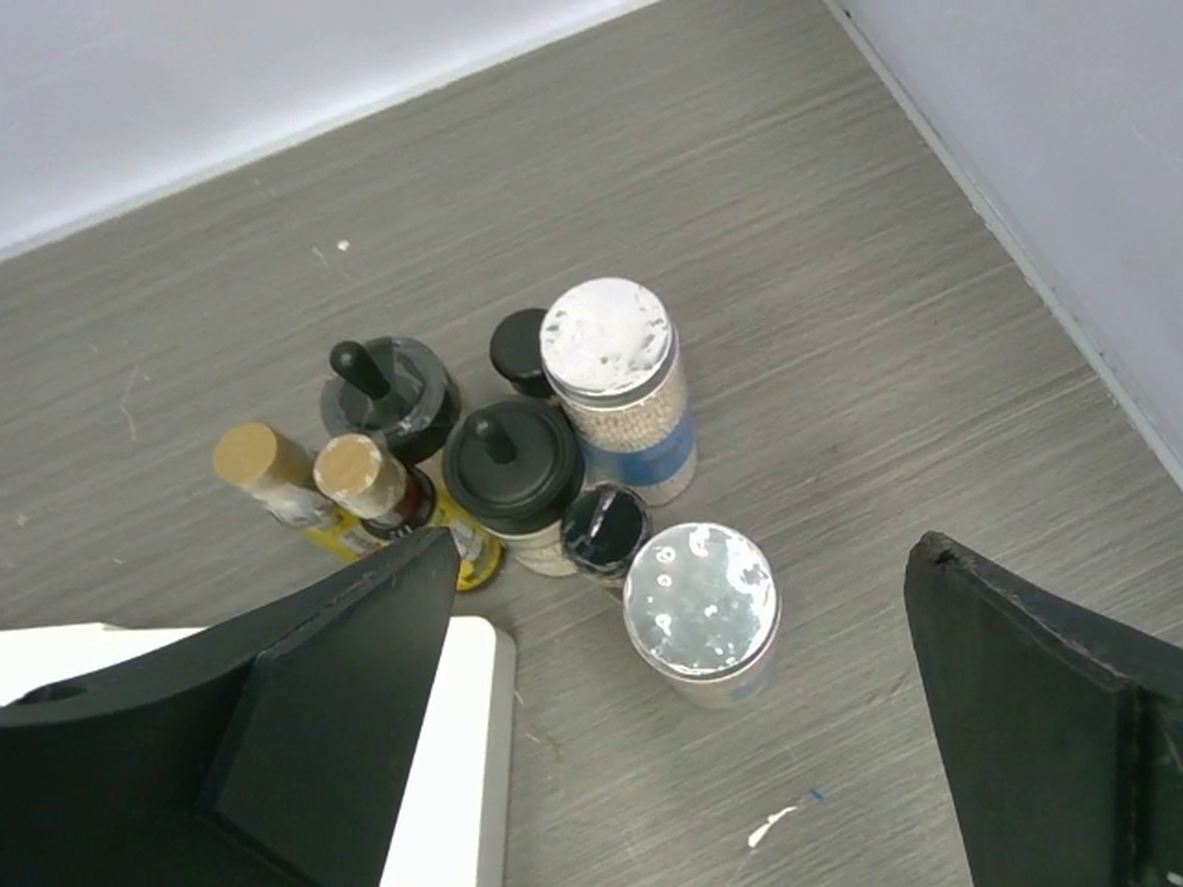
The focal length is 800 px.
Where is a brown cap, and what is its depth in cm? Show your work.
Position in the image: (363, 479)
Edge pixels: (325, 447), (395, 505)
Size in the image = √((395 − 325)² + (505 − 447)²) = 91 px
Actual size ≈ 3.6 cm
Distance = focal length × actual size ÷ size in the image = 800 × 3.6 ÷ 91 = 31.6 cm
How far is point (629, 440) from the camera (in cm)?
37.1
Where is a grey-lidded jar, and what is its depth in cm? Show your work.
Position in the image: (609, 333)
Edge pixels: (570, 418), (681, 367)
Size in the image = √((681 − 570)² + (418 − 367)²) = 122 px
Actual size ≈ 5.3 cm
Distance = focal length × actual size ÷ size in the image = 800 × 5.3 ÷ 122 = 34.8 cm
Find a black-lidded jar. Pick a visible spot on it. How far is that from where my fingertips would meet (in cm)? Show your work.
Where the fingertips would meet: pixel (672, 550), depth ≈ 14.9 cm
Black-lidded jar: pixel (511, 453), depth ≈ 35.4 cm
Ahead = object depth − fingertip depth = 35.4 − 14.9 = 20.5 cm
Right of the fingertips ≈ -7.6 cm
Down from the fingertips ≈ -1.8 cm
Straight-line distance = √(ahead² + right² + down²) = √(20.5² + (-7.6)² + (-1.8)²) = 21.9 cm
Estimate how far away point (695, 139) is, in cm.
55.9
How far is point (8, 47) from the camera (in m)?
0.48
